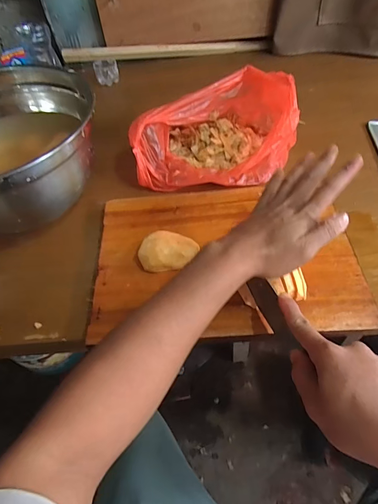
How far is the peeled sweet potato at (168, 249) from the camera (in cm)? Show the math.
Edge pixels: (137, 251), (199, 250)
True size: about 8.5 cm
Size in pixels = sqrt((199 - 137)^2 + (251 - 250)^2) = 62 px
Focal length: about 340 px
Depth = focal length * true size / size in pixels = 340 * 8.5 / 62 = 46.6 cm
